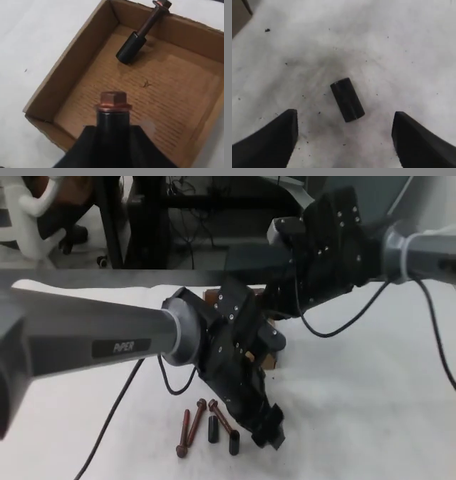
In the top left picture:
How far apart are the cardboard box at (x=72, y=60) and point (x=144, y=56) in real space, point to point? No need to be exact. 81 mm
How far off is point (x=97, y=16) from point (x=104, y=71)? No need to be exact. 62 mm
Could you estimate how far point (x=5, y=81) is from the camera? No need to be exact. 289 mm
